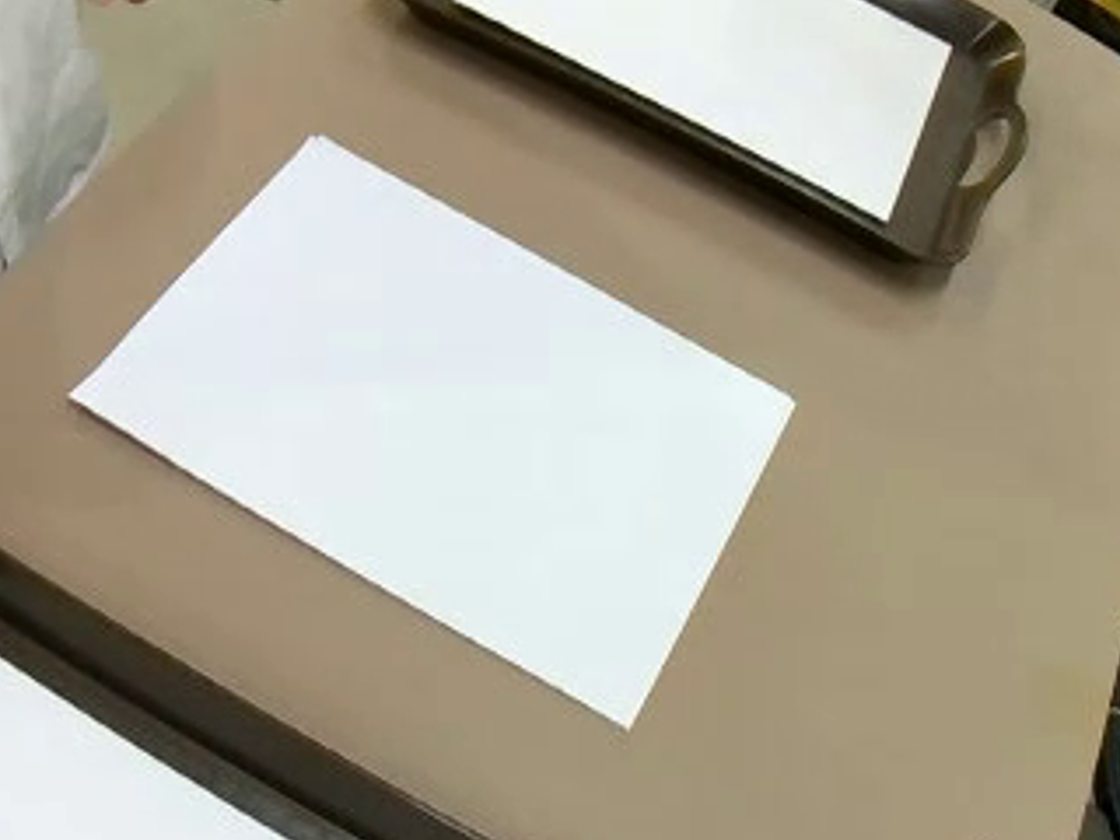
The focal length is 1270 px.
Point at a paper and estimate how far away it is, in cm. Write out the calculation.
Pixel: (376, 372)
Edge pixels: (188, 270), (713, 565)
Size in pixels = √((713 - 188)² + (565 - 270)²) = 602 px
True size ≈ 29.6 cm
Depth = focal length · true size / size in pixels = 1270 · 29.6 / 602 = 62.4 cm
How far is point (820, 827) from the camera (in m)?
0.547
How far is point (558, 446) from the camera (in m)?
0.609
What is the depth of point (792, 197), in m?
0.708
